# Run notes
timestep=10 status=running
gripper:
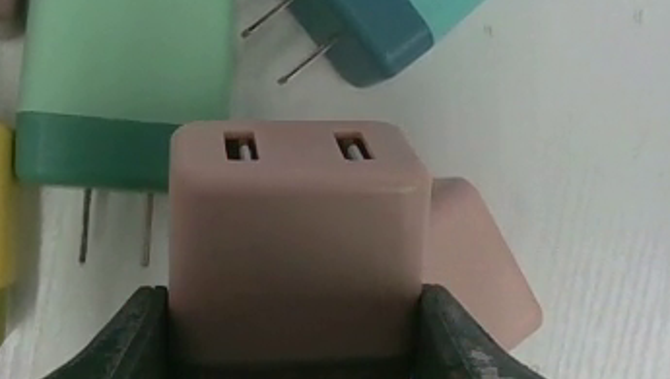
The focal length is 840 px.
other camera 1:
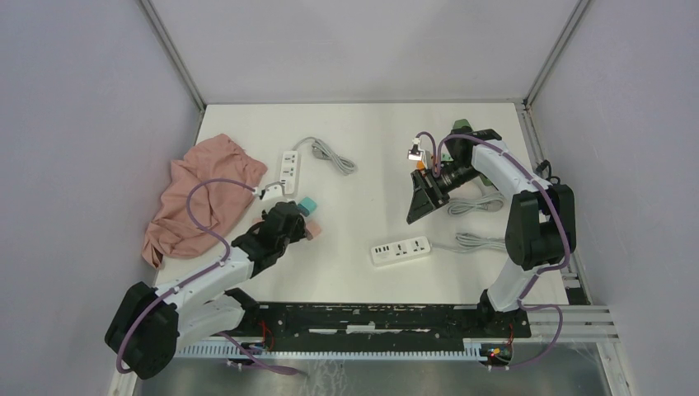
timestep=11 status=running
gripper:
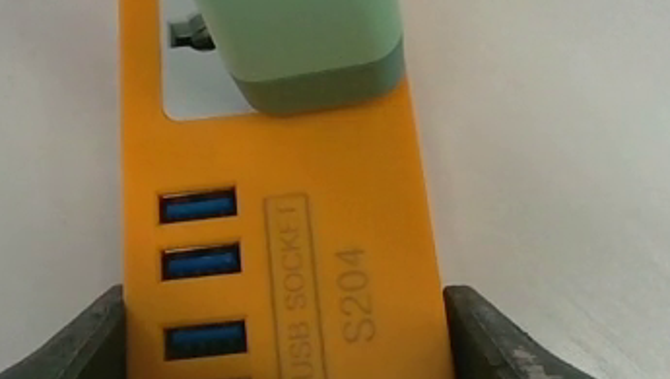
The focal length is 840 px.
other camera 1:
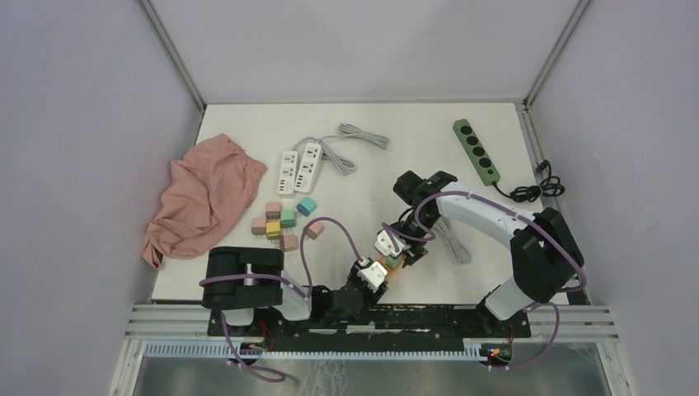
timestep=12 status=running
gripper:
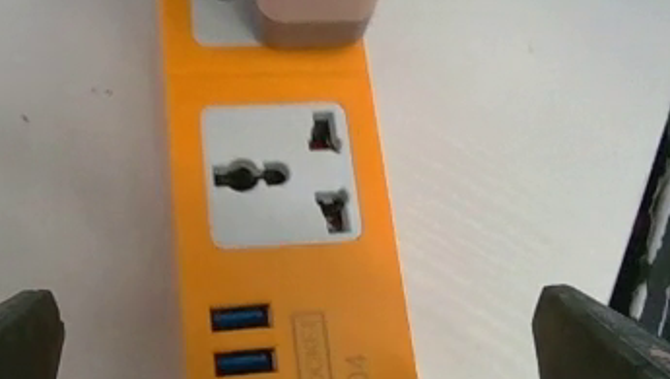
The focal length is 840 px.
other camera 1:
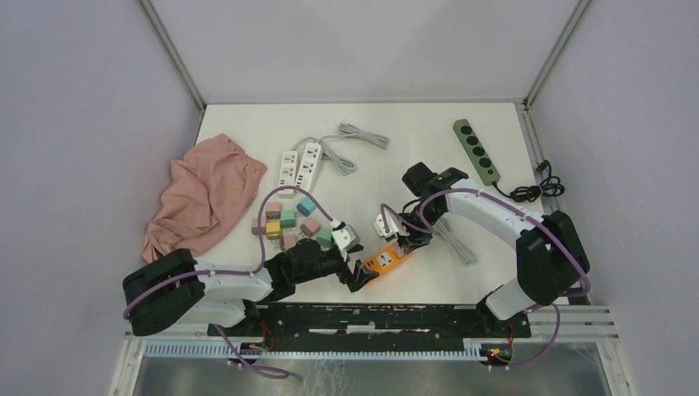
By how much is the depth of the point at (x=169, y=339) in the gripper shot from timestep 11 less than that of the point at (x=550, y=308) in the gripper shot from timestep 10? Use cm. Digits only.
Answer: 9.3
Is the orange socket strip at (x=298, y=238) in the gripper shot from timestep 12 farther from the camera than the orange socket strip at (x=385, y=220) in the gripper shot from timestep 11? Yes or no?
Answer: yes
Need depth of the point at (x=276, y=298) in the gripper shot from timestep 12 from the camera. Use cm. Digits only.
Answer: 18.0
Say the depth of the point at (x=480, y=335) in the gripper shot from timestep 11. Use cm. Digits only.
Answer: 11.9
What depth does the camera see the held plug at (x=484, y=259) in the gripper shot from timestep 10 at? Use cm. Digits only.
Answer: 18.2
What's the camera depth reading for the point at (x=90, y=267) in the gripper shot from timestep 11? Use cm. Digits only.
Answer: 16.2
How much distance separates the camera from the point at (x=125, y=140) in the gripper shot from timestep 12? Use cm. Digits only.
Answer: 23.4
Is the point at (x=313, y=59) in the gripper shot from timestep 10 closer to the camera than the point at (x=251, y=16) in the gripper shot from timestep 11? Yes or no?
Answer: no
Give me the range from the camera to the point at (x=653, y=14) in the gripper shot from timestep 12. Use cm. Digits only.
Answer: 30.5
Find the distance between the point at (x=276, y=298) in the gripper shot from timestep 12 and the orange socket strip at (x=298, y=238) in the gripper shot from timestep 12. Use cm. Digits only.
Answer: 1.5
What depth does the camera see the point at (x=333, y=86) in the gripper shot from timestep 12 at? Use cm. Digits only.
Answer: 19.9
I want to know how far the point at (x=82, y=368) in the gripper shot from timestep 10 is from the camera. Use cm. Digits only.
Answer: 10.3
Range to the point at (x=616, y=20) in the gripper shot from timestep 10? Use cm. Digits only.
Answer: 22.2
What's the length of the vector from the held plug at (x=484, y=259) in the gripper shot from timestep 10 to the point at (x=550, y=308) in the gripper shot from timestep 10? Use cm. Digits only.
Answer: 4.4
